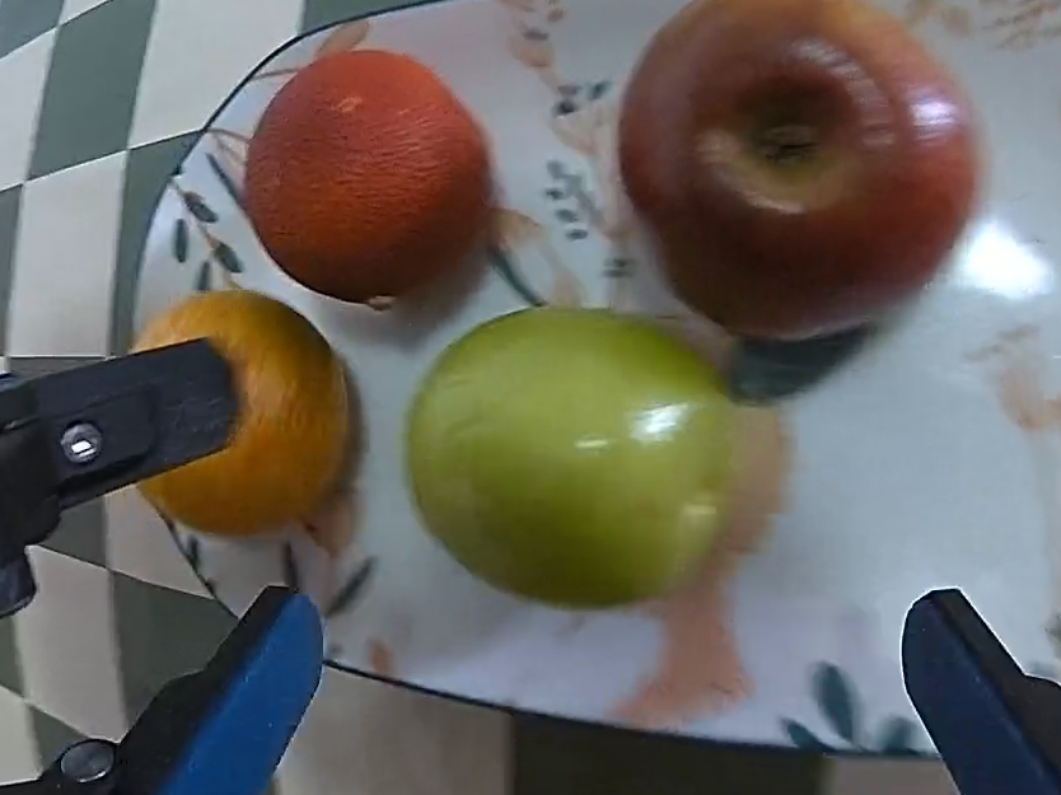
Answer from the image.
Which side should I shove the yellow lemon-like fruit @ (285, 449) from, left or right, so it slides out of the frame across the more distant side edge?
left
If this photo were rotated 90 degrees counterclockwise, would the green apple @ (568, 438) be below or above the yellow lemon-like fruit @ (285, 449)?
above
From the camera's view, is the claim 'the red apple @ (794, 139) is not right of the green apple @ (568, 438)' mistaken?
yes
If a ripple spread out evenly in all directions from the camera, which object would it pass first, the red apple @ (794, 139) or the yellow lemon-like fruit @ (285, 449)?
the red apple
